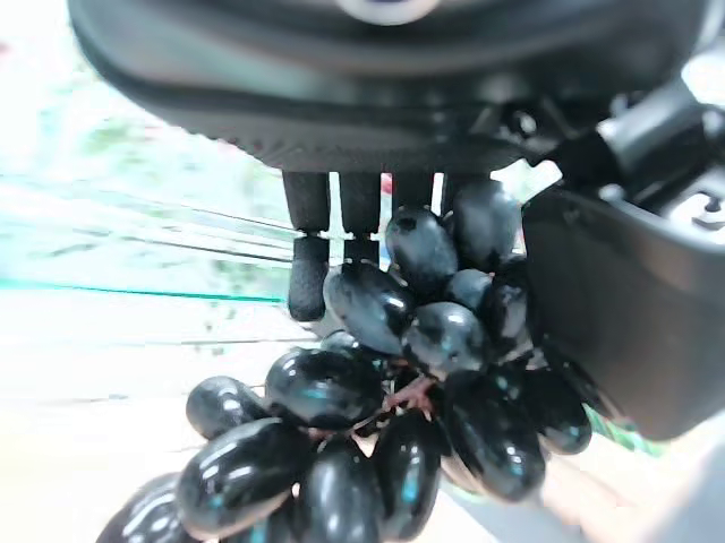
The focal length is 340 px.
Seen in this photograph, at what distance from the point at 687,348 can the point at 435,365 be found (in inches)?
1.96

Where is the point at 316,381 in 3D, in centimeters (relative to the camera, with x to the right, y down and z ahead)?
(-1.5, 2.3, 8.1)

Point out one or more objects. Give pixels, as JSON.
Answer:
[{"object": "grapes", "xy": [397, 385]}]

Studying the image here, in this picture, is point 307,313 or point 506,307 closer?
point 506,307

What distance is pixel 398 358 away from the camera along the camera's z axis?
0.300ft

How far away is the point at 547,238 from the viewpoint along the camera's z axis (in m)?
0.07

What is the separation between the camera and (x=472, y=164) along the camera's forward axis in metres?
0.08

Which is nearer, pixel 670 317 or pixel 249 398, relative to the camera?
pixel 670 317

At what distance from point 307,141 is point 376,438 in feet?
0.23

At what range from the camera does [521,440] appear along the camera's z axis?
0.252 feet

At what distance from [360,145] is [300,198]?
73mm

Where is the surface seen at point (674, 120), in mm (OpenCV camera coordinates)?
(59, -32, 68)

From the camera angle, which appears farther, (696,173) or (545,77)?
(696,173)

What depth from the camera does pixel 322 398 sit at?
80 millimetres

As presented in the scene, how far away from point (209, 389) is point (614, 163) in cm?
10.7

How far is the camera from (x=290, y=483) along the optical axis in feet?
0.25

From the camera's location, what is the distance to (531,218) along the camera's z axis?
7.3 centimetres

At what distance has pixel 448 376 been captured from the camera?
0.08 metres
